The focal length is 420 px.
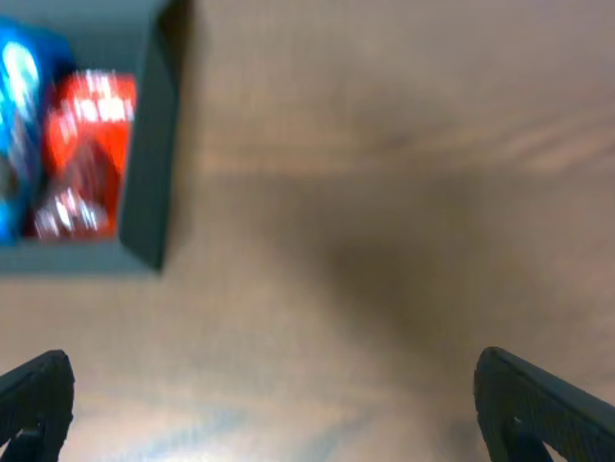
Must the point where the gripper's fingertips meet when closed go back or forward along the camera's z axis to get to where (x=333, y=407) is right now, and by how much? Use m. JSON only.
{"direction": "forward", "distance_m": 0.186}

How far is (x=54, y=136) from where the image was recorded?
0.305m

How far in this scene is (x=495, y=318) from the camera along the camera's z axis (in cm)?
30.5

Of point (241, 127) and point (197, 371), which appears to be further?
point (241, 127)

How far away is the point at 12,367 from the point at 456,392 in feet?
1.028

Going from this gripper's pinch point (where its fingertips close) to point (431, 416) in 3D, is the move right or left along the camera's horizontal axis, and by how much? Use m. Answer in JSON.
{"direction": "right", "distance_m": 0.090}

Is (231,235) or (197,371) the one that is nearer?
(197,371)

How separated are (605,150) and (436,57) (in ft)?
0.516

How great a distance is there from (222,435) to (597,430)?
252mm

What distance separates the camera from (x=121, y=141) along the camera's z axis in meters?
0.307

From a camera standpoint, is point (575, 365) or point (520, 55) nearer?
point (575, 365)

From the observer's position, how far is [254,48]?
1.278 feet

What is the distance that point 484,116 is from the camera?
36.6cm

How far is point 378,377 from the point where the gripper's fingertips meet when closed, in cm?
21.2

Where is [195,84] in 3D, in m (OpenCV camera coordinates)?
(-0.104, -0.135, 0.374)

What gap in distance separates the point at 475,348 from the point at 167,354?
21.6 cm

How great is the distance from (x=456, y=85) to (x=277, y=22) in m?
0.178

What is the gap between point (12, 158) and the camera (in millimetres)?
267

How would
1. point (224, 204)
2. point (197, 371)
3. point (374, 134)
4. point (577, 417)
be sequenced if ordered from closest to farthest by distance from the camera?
1. point (577, 417)
2. point (197, 371)
3. point (224, 204)
4. point (374, 134)

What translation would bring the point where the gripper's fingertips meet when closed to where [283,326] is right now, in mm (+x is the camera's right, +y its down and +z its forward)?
(-8, 34, 204)

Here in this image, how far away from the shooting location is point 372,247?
0.322 m

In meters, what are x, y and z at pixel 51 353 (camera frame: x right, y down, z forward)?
(-0.056, 0.027, 0.086)

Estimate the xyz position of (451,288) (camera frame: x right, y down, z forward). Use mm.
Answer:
(103, 41, 312)

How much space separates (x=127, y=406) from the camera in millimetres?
275

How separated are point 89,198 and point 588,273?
0.362m

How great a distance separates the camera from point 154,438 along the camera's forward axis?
0.883 feet

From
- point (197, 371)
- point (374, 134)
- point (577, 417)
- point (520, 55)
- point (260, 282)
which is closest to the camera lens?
point (577, 417)
